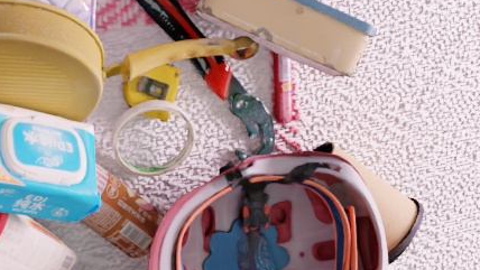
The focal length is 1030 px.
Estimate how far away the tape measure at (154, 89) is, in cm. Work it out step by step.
Edge pixels: (122, 92), (177, 92)
True size across the line of sight ~ 5.6 cm
Size in the image = 177 - 122 = 55 px
Distance = focal length * true size / size in the image = 1030 * 5.6 / 55 = 104.9 cm
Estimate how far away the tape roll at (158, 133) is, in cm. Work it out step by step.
Edge pixels: (111, 138), (194, 138)
True size across the line of sight ~ 8.5 cm
Size in the image = 194 - 111 = 83 px
Distance = focal length * true size / size in the image = 1030 * 8.5 / 83 = 105.5 cm
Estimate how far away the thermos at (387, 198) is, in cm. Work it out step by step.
Edge pixels: (327, 142), (402, 254)
True size across the line of sight ~ 14.7 cm
Size in the image = sqrt((402 - 327)**2 + (254 - 142)**2) = 135 px
Distance = focal length * true size / size in the image = 1030 * 14.7 / 135 = 112.2 cm
